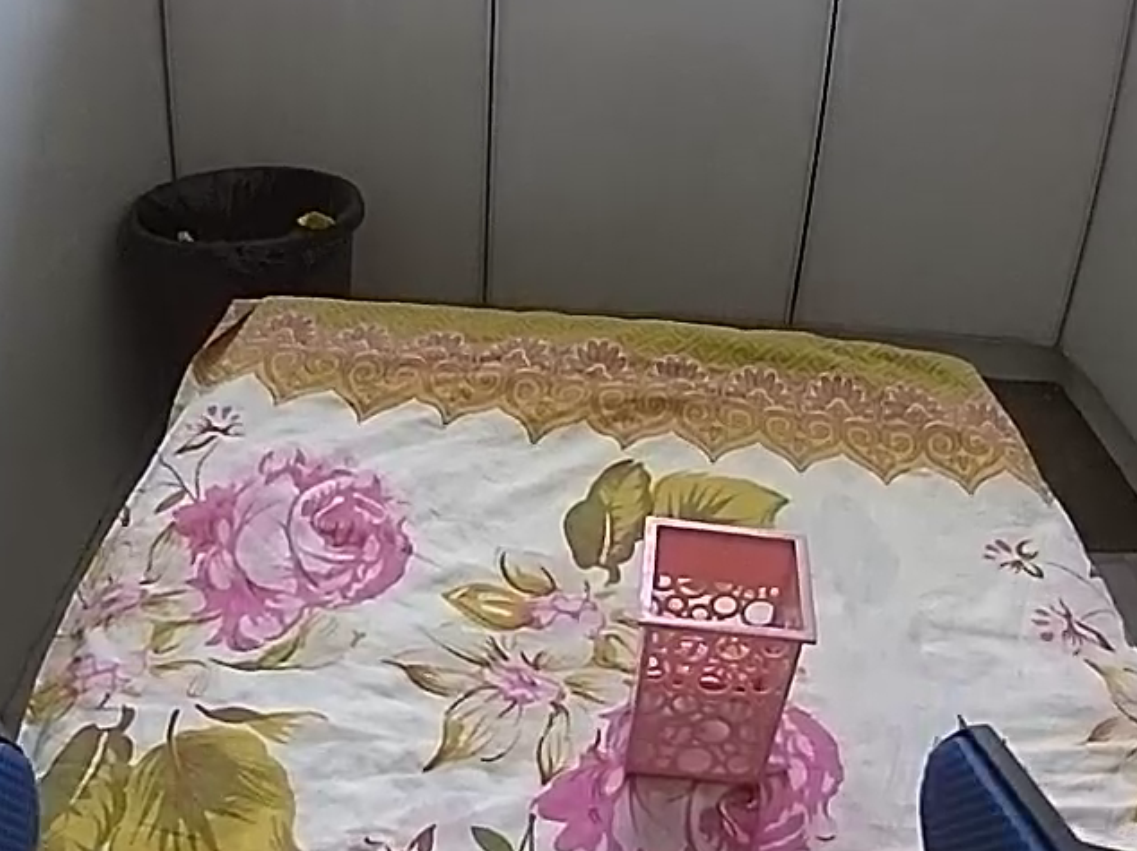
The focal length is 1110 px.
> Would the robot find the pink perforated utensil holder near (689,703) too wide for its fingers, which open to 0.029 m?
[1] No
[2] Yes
[2] Yes
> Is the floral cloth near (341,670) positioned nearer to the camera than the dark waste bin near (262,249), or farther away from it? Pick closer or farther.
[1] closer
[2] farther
[1] closer
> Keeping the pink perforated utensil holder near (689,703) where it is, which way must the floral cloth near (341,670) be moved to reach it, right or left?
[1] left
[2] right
[2] right
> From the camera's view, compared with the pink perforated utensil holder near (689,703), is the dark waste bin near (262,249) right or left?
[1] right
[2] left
[2] left
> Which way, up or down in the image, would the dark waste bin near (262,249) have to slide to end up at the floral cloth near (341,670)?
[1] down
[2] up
[1] down
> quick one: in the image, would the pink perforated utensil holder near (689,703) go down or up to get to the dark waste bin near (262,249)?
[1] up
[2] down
[1] up
